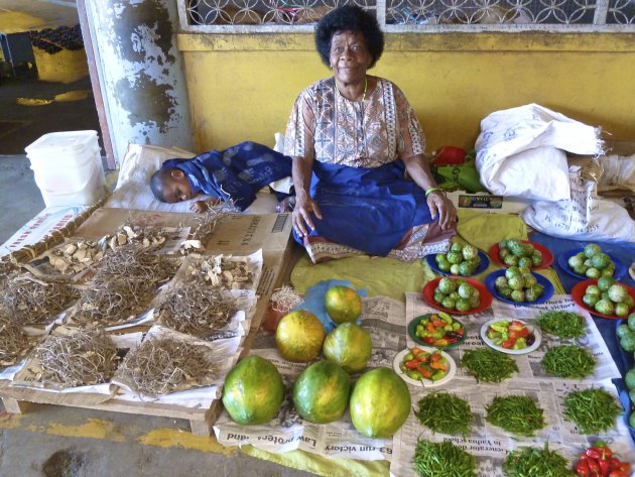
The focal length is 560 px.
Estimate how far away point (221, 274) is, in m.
2.621
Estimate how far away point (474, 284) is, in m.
2.641
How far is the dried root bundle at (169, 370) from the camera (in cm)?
204.9
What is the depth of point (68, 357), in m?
2.092
